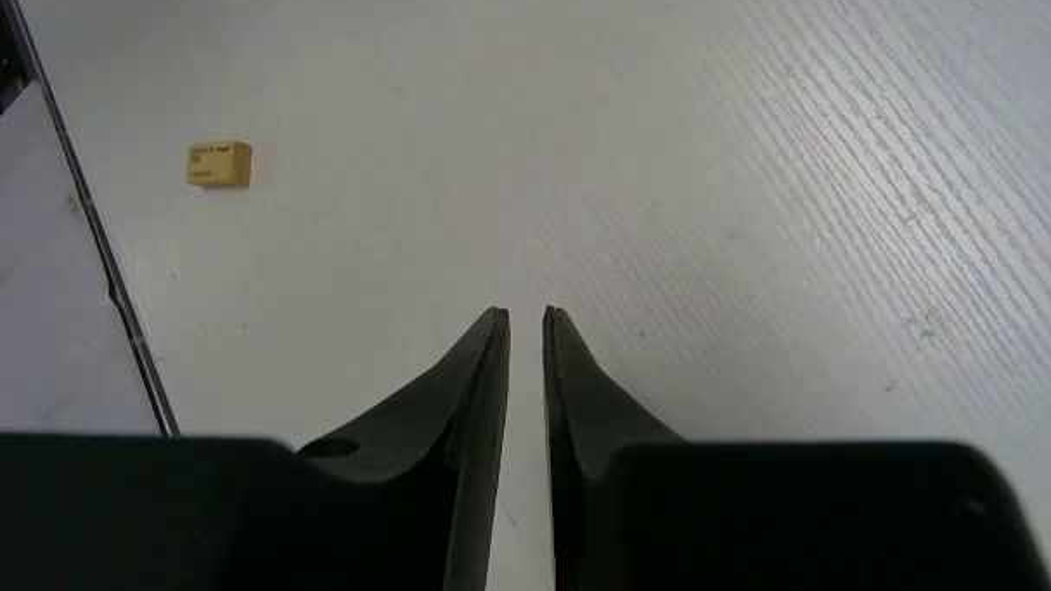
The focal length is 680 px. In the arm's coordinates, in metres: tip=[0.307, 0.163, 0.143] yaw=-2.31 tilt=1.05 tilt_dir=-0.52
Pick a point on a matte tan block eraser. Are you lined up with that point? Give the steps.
Matte tan block eraser: pixel (220, 162)
Spot straight below the gripper: (658, 329)
Error right in the image ~ -0.228 m
Error up in the image ~ 0.085 m
Image right, in the arm's axes = (cos(yaw), sin(yaw)) = (cos(-2.31), sin(-2.31)) = (-0.674, -0.739)
Image up, in the arm's axes = (-sin(yaw), cos(yaw)) = (0.739, -0.674)
Move = error right * image right + error up * image up = -0.228 * (-0.674, -0.739) + 0.085 * (0.739, -0.674) = (0.216, 0.111) m
Goal = tip + move = (0.307, 0.163) + (0.216, 0.111) = (0.523, 0.274) m
Distance to move = sqrt(0.216**2 + 0.111**2) = 0.243 m
Lined up (within 0.02 m)? 0.243 >= 0.02, so no
